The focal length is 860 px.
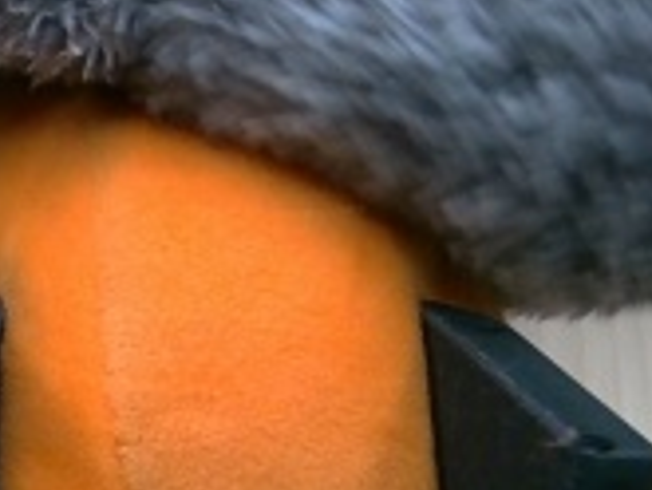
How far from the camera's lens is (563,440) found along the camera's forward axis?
0.250ft

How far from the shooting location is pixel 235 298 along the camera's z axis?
86 millimetres

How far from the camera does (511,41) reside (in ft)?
0.368

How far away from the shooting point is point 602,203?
0.116 metres

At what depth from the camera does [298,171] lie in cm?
9.4

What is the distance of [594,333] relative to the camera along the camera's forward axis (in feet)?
0.783

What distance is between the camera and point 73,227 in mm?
92

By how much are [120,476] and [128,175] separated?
3.2cm

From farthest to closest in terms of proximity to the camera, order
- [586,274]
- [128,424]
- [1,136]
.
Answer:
[586,274], [1,136], [128,424]

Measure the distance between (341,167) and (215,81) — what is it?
0.072 feet

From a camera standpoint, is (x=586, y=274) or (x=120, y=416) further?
(x=586, y=274)

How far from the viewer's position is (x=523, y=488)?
80 millimetres

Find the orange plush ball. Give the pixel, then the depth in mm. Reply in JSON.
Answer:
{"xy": [183, 468], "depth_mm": 79}

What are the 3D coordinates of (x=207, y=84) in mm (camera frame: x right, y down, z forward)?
(-14, -19, 104)

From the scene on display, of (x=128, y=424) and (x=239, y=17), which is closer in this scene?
(x=128, y=424)

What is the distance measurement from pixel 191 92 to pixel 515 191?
43 mm

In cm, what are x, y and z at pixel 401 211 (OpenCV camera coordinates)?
(0.7, -0.3, 9.7)
